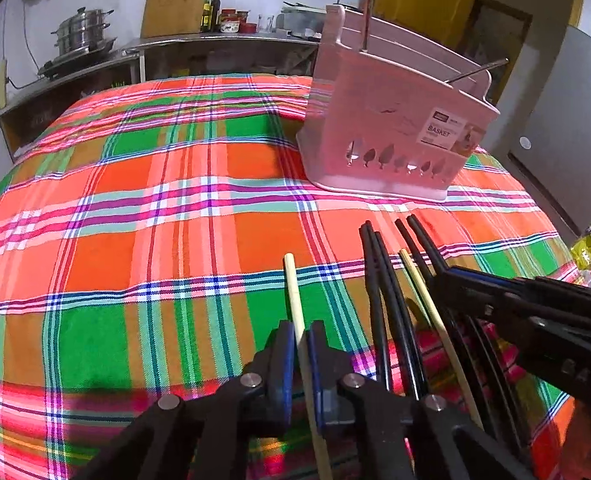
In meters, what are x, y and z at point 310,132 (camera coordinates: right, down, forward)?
(0.012, -0.092, 0.213)

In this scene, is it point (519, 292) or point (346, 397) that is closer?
point (346, 397)

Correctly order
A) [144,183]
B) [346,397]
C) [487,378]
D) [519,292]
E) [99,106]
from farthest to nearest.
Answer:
[99,106] > [144,183] > [487,378] > [519,292] > [346,397]

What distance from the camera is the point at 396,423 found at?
54 millimetres

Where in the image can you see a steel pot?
(83,36)

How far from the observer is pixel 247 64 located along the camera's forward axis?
4.147 feet

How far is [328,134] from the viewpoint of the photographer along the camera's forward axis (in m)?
0.179

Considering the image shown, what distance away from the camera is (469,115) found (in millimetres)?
158

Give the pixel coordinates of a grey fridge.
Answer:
(586, 131)

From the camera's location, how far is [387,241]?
177 millimetres

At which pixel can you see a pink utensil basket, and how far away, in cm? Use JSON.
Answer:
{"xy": [396, 131], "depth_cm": 17.3}

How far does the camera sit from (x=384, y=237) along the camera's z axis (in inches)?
7.05

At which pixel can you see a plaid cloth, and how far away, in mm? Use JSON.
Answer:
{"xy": [133, 217], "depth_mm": 150}

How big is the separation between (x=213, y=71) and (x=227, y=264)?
148.6 centimetres

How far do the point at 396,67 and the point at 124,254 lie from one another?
7.80 inches

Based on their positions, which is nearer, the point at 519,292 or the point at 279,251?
the point at 519,292

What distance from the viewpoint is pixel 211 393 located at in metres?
0.098

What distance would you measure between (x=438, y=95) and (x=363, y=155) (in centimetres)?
7.5

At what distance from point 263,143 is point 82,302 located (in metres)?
0.187

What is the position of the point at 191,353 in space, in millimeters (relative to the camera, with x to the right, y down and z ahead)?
(-48, 52, 108)

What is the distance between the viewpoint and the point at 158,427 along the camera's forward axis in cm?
5.0
